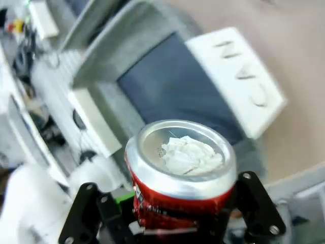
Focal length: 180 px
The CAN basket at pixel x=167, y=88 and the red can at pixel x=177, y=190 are 26.0 centimetres apart.
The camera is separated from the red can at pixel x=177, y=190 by 8.0 centimetres.
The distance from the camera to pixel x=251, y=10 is 21.9 centimetres.
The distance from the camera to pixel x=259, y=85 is 20.7 centimetres.
